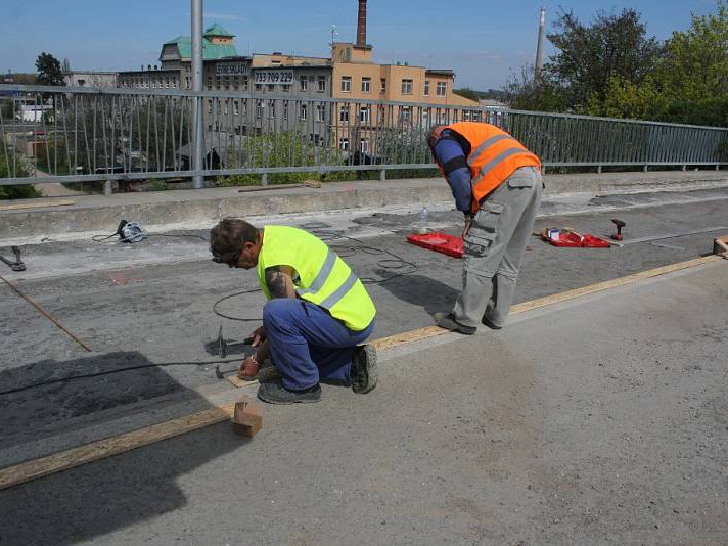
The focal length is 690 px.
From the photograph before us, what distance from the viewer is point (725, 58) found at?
2964 centimetres

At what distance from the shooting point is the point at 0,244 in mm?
7321

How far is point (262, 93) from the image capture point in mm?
10222

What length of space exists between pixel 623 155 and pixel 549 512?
15.8 metres

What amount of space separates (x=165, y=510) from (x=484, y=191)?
123 inches

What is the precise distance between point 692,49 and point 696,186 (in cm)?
1465

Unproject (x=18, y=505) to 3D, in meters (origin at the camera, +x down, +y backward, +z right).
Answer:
(0.98, -2.91, -1.45)

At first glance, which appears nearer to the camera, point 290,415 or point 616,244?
point 290,415

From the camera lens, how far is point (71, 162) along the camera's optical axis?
8599 millimetres

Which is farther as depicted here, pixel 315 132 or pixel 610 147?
pixel 610 147

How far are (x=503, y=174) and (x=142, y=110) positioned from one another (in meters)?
5.81

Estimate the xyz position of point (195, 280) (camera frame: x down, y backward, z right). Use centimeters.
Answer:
(7, -651, -158)

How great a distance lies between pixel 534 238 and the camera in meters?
9.62

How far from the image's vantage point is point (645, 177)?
17114mm

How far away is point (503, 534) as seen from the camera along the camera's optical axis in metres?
2.93

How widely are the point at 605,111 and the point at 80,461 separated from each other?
2963 centimetres

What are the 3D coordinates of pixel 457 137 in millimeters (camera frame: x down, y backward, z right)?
(-987, -5053, 682)

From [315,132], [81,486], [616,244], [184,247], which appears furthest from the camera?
[315,132]

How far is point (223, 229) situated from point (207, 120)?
682 cm

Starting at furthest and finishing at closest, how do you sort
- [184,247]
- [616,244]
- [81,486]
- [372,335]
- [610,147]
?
[610,147]
[616,244]
[184,247]
[372,335]
[81,486]

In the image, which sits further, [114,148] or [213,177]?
[213,177]

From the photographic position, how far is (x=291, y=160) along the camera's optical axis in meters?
11.0

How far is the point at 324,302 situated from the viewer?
375 cm
